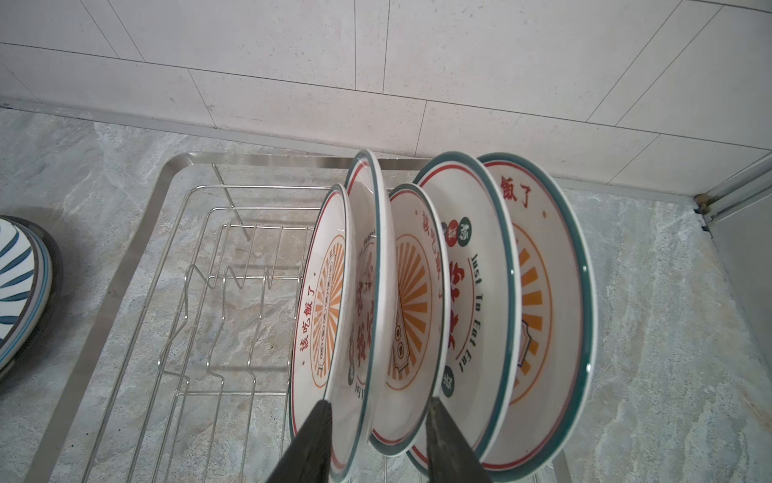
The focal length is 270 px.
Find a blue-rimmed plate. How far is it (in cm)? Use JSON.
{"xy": [459, 186], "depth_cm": 17.5}
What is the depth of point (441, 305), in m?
0.135
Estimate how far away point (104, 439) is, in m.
0.253
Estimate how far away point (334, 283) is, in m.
0.209
